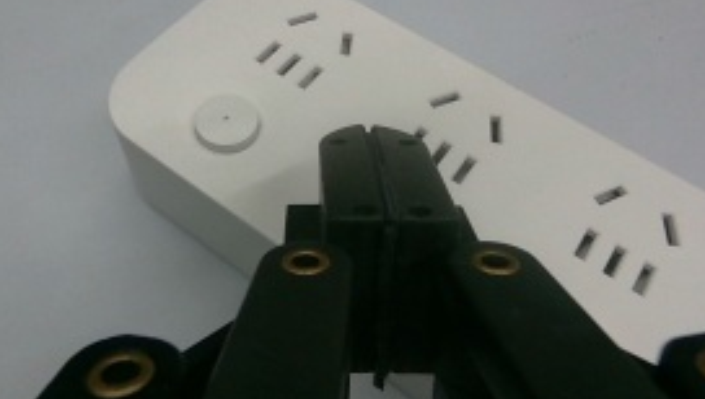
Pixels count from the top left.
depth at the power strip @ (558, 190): 128mm
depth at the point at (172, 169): 119mm
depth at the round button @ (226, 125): 124mm
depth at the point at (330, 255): 77mm
